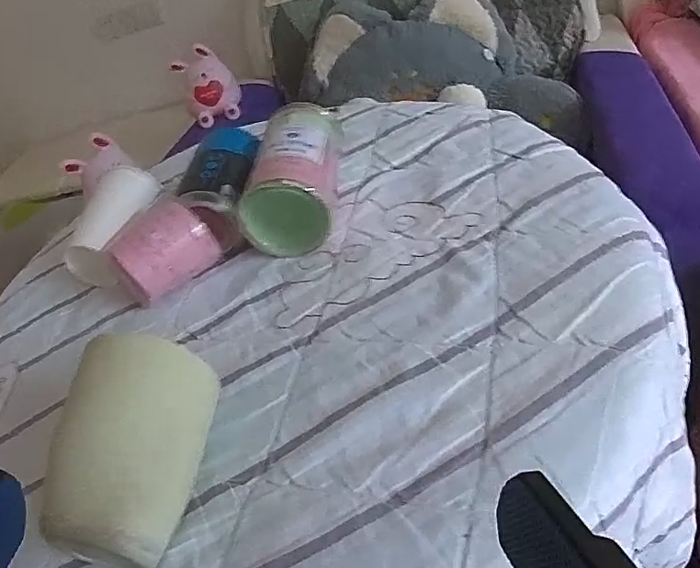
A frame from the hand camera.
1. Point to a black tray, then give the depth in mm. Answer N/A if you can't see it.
N/A
2. Between pixel column 433, row 388 and pixel column 536, row 544, what's the distance (mm)?
192 millimetres
